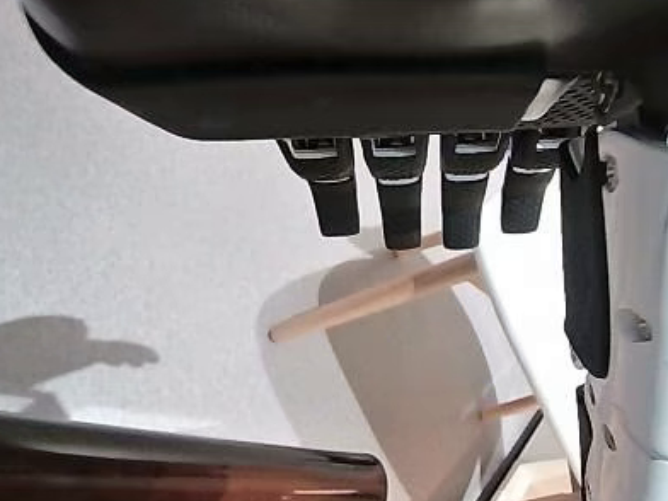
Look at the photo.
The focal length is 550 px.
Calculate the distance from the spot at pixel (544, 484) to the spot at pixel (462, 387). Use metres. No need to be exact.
about 0.23 metres

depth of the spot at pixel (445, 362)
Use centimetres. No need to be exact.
about 102 centimetres

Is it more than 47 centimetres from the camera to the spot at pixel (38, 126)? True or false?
true

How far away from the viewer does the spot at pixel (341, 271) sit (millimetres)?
about 926 millimetres

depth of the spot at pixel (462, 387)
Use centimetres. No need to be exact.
about 102 centimetres

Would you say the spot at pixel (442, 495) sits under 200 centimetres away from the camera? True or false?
true

